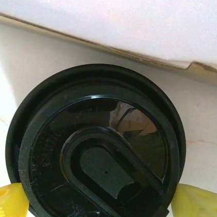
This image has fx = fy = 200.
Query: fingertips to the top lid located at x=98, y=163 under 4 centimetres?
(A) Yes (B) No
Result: A
